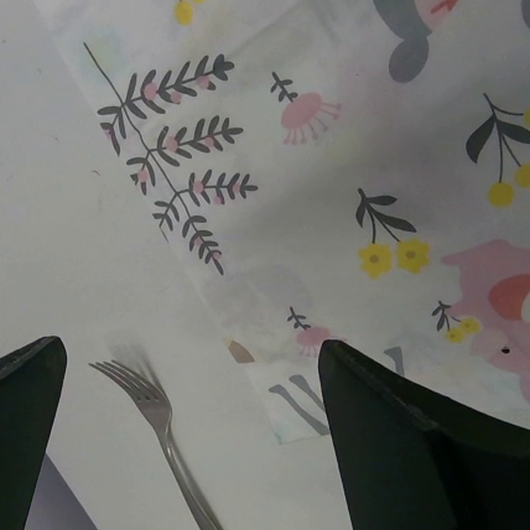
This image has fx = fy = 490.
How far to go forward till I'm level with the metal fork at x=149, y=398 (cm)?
Estimated 5.8 centimeters.
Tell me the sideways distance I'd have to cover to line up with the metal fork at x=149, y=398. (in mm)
Best guess: 32 millimeters left.
